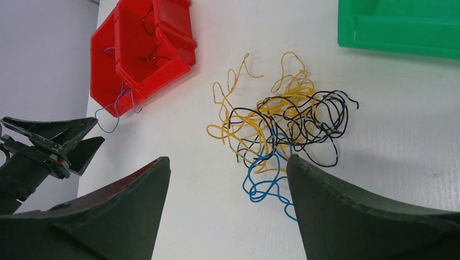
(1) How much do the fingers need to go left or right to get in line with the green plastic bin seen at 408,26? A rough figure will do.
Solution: right: 14 centimeters
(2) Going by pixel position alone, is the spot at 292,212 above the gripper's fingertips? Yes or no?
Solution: no
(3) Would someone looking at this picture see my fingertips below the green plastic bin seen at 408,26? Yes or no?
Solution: yes
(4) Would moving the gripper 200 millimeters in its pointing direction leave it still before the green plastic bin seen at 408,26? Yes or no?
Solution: no
